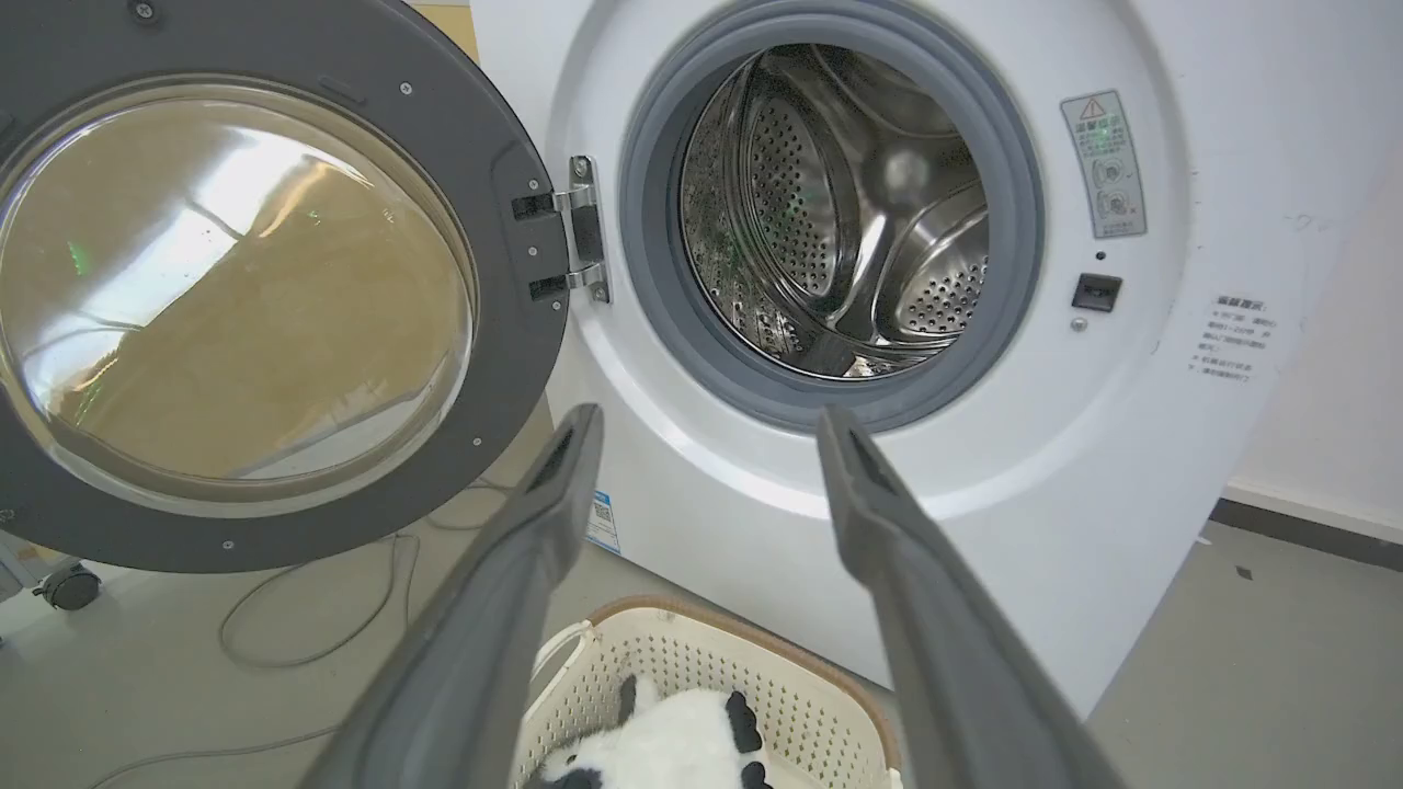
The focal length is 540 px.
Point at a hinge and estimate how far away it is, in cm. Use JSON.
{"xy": [577, 201], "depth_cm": 49.2}
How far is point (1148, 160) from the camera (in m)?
0.279
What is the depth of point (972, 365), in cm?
38.3
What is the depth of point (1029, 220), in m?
0.323
